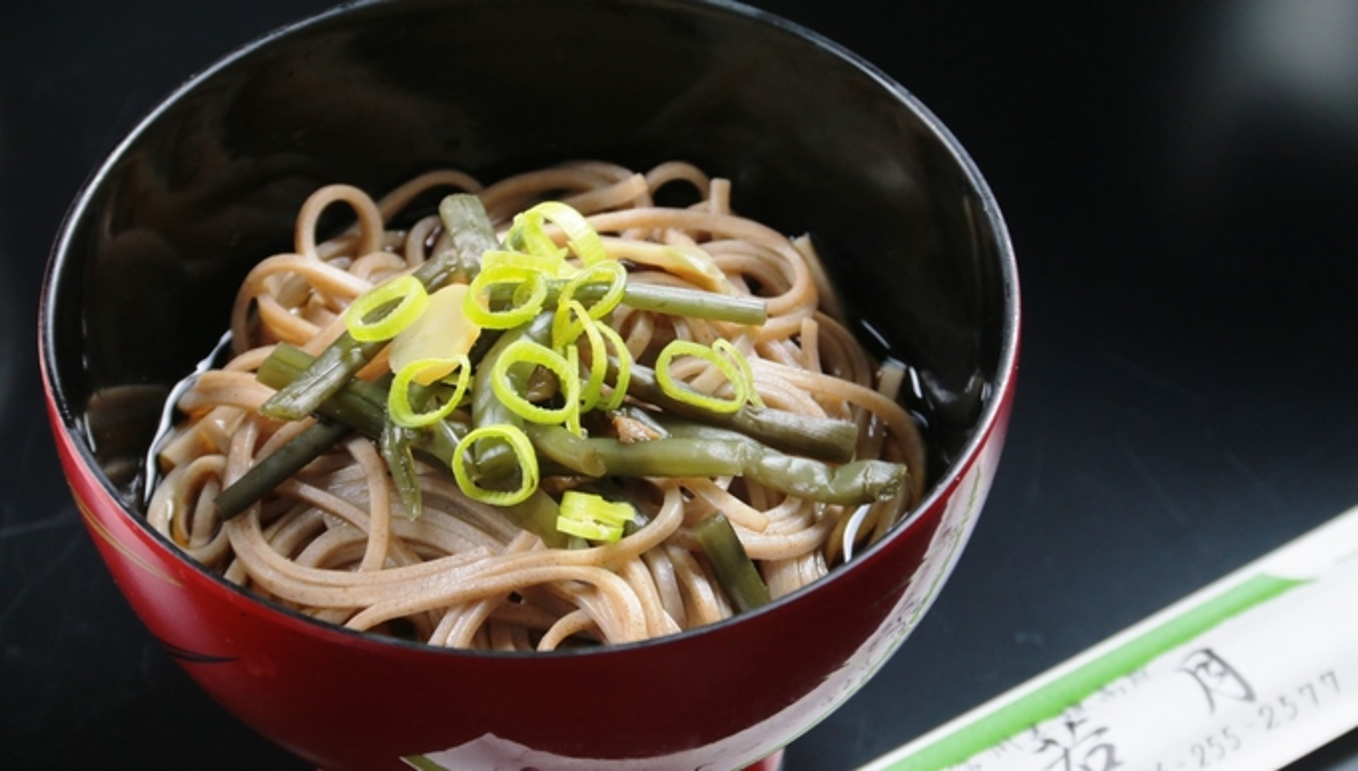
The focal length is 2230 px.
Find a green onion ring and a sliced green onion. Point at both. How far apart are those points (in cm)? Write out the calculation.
Green onion ring: at (551, 365), depth ~ 28.4 cm
Sliced green onion: at (567, 226), depth ~ 30.6 cm
Gap in the image plane ~ 1.9 cm
Depth gap = 30.6 - 28.4 = 2.2 cm
Distance = sqrt(gap in the image plane**2 + depth gap**2) = sqrt(1.9**2 + 2.2**2) = 2.9 cm
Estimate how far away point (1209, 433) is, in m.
0.375
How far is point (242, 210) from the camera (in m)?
0.326
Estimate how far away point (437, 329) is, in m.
0.290
